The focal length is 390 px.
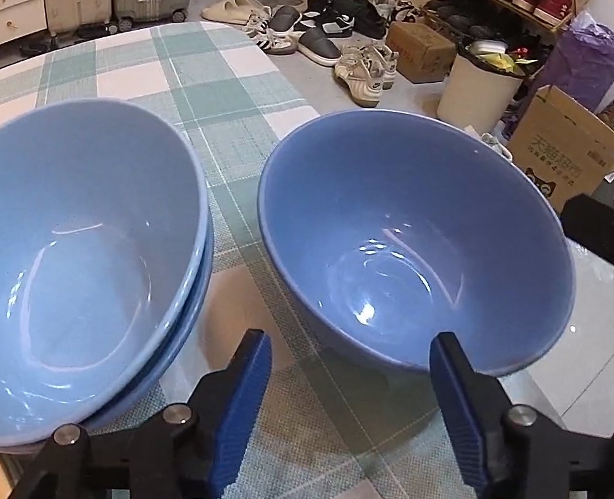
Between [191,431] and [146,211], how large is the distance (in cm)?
16.1

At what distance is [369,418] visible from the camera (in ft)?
0.68

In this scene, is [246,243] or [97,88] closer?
[246,243]

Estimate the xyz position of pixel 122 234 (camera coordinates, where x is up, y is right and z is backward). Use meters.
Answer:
(0.008, -0.116, -0.222)

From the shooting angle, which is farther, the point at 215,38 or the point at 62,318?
the point at 215,38

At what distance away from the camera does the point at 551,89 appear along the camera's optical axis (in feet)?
3.53

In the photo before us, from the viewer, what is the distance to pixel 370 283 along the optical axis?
23.0 cm

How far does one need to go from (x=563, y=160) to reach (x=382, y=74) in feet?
2.39

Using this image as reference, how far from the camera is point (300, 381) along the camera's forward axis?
0.21m

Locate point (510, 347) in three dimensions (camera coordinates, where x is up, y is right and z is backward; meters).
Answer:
(-0.049, 0.097, -0.164)

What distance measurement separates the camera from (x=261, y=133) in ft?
1.15

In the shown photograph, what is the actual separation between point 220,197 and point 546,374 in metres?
1.01

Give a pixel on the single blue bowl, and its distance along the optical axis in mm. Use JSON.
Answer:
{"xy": [411, 247], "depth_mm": 243}

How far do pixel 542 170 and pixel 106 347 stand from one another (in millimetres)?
1434

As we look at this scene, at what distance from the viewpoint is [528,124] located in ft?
3.83

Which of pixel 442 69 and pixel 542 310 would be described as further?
pixel 442 69

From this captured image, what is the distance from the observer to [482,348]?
0.592ft

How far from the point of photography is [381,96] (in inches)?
56.92
